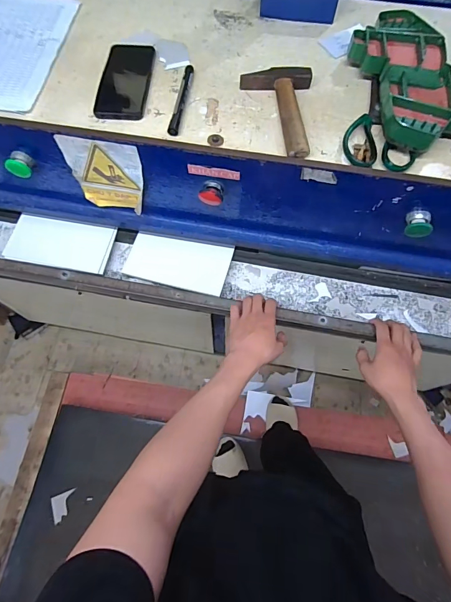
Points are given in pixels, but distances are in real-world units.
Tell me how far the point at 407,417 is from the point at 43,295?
1.548m

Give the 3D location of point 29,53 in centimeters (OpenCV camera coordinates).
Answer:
(-33.3, -42.1, 59.9)

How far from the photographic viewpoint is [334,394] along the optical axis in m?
1.599

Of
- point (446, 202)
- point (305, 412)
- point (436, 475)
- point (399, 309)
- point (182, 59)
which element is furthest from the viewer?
point (305, 412)

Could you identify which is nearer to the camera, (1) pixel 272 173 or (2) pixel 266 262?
(1) pixel 272 173

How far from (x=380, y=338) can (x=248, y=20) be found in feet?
2.019

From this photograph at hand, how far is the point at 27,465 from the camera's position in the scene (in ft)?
4.560

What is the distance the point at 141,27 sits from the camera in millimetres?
621

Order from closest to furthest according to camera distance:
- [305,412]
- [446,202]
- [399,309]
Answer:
[446,202]
[399,309]
[305,412]

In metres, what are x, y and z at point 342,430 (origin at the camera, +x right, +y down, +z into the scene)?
(0.461, 0.504, 1.469)

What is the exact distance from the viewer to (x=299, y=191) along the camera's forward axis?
1.833 feet

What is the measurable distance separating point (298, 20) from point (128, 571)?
816mm

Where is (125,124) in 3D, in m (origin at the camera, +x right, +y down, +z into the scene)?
(-0.153, -0.270, 0.545)

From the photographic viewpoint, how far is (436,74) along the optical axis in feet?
1.760

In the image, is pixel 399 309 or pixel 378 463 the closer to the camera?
pixel 399 309

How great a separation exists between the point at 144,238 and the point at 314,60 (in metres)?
0.764

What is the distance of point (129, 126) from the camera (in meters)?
0.544

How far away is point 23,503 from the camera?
1.329 meters

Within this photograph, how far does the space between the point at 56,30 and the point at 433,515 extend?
0.916 meters

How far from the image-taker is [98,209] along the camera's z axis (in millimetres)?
698

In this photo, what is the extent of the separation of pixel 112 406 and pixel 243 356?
1.077m

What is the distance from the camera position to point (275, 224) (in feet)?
2.140

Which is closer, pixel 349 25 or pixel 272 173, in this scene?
pixel 272 173
